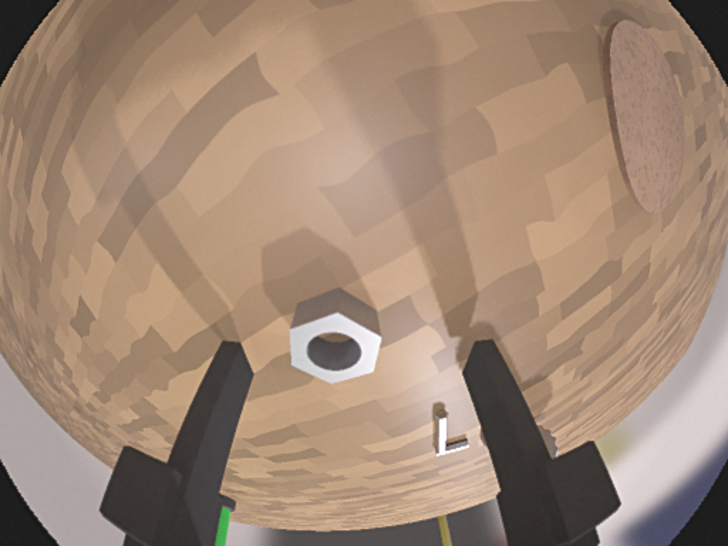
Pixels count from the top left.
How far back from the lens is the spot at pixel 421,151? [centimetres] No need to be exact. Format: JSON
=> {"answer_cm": 6}
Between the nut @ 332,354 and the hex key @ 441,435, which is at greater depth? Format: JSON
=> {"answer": "hex key"}
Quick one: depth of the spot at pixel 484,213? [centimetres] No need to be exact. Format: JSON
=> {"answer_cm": 7}
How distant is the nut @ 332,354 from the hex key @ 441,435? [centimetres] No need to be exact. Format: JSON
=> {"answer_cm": 9}
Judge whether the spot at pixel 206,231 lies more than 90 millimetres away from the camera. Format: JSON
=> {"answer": false}
